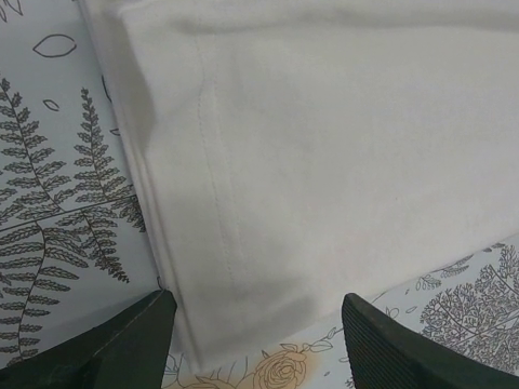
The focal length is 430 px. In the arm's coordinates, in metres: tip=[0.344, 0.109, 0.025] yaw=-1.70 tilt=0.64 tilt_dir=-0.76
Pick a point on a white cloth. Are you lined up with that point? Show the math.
White cloth: at (332, 142)
Where the gripper would land if it went straight down: (239, 284)
Gap right in the picture ~ 0.037 m
Gap up in the picture ~ 0.051 m
Picture right, in the arm's axes = (cos(yaw), sin(yaw)) = (cos(-1.70), sin(-1.70)) = (-0.129, -0.992)
Picture up, in the arm's axes = (-sin(yaw), cos(yaw)) = (0.992, -0.129)
Move = gap right * picture right + gap up * picture up = 0.037 * (-0.129, -0.992) + 0.051 * (0.992, -0.129) = (0.046, -0.043) m
New position = tip + move = (0.344, 0.109) + (0.046, -0.043) = (0.390, 0.066) m
Distance to move = sqrt(0.046**2 + (-0.043)**2) = 0.063 m
Lined up (within 0.02 m)? 0.063 >= 0.02, so no
